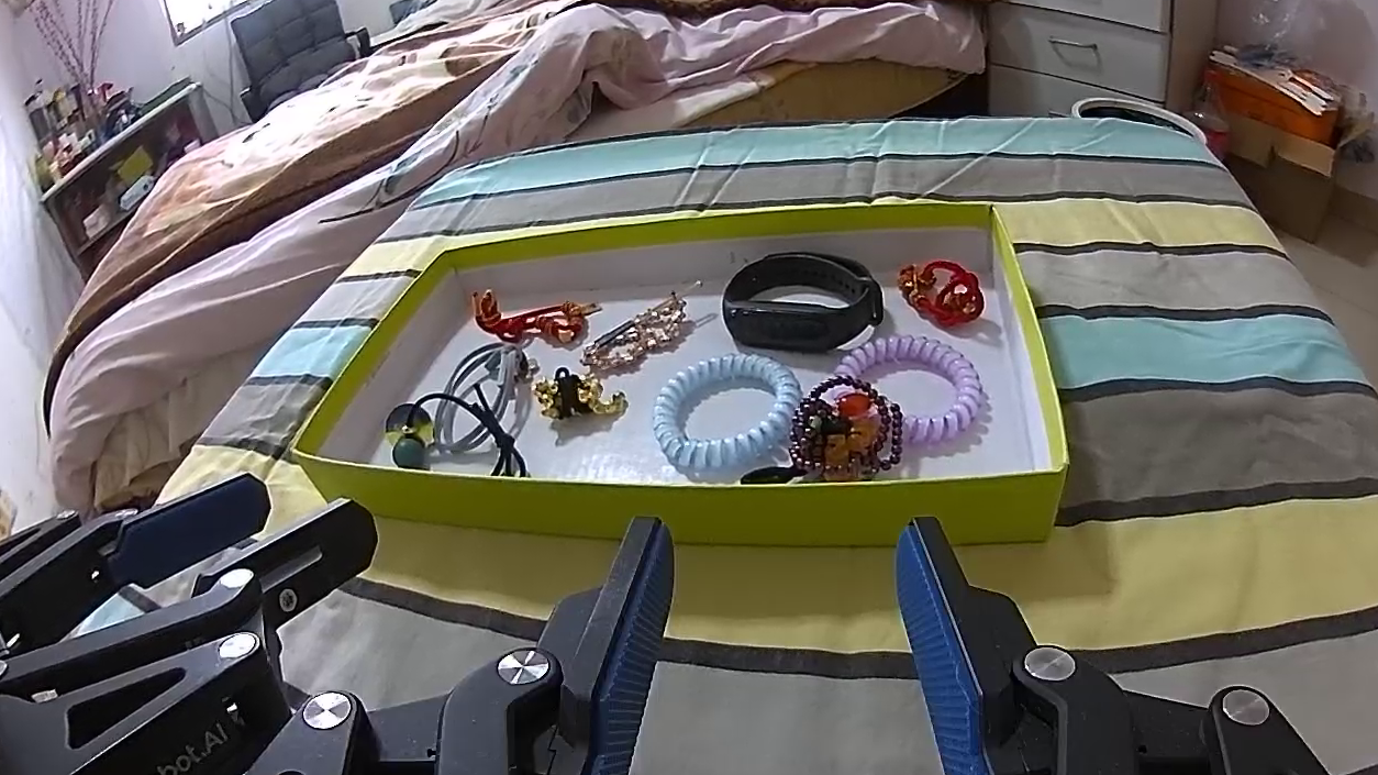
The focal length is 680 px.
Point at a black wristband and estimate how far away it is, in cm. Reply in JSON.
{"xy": [793, 327], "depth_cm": 26.1}
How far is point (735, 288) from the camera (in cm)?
28.9
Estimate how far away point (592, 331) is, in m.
0.301
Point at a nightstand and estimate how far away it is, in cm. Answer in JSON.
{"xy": [1104, 13], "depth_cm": 99.7}
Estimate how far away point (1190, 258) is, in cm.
28.5
